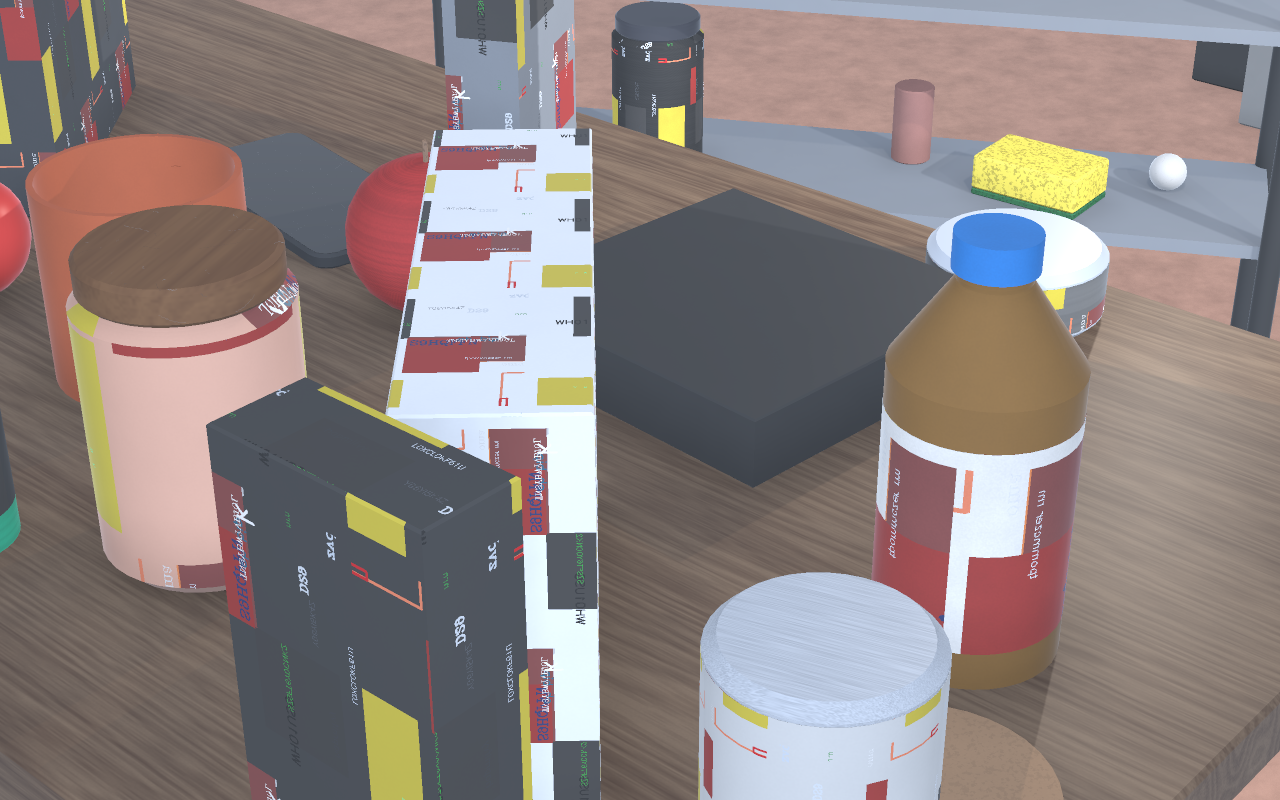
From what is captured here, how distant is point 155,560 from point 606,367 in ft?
0.710

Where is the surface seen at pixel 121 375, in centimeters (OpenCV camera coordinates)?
(-18.3, -0.9, 72.0)

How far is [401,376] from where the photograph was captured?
578 millimetres

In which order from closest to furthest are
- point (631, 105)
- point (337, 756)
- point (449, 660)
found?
point (449, 660), point (337, 756), point (631, 105)

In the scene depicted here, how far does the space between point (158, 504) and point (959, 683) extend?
0.295 m

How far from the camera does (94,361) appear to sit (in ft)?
2.377

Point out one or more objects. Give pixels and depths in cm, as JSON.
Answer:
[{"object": "jar", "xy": [173, 368], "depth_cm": 71.6}]

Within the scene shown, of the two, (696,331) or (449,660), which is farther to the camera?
(696,331)

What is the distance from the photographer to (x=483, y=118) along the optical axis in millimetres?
997

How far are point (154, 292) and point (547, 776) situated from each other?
0.223m

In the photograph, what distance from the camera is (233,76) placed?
125.8 cm

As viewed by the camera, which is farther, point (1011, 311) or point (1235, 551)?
point (1235, 551)

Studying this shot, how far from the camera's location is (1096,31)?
1.762m

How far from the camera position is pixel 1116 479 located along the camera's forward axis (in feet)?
2.750

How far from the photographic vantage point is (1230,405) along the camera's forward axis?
0.892 metres

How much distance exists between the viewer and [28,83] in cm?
103.6

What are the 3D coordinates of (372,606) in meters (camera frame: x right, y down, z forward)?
(-0.067, 0.052, 0.513)

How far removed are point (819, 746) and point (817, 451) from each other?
34.9cm
